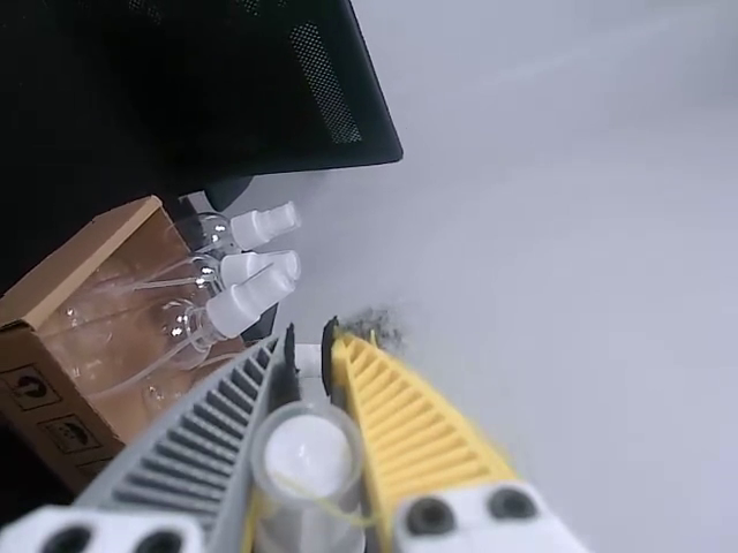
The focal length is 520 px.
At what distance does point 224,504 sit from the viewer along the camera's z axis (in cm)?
8.1

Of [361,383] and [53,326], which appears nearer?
[361,383]

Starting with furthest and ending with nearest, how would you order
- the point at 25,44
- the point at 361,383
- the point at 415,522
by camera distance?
the point at 25,44
the point at 361,383
the point at 415,522

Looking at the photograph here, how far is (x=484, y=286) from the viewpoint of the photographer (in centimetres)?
110.1

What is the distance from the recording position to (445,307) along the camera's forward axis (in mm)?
1145

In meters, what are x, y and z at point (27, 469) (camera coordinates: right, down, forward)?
(-0.165, 0.100, 0.262)

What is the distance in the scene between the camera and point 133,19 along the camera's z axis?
0.51 metres

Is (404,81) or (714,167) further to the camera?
(404,81)

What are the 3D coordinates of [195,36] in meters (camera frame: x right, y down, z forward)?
(-0.157, -0.228, 0.512)

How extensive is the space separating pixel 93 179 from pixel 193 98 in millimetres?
224

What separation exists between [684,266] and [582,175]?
0.876ft

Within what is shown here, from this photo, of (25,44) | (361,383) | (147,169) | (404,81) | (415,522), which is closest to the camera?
(415,522)

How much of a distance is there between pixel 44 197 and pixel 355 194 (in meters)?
1.13

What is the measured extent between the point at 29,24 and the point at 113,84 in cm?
8.6

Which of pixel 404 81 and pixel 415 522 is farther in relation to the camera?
pixel 404 81

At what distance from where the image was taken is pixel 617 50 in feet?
3.56

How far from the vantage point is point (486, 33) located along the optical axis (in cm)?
114.7

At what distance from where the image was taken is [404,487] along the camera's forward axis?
0.277 ft

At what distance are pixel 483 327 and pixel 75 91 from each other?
2.825ft

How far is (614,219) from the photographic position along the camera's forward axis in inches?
38.97

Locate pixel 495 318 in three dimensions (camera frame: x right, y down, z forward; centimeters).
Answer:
(28.1, 9.8, 105.9)

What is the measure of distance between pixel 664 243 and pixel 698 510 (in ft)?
1.42

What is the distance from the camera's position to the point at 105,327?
1.105ft
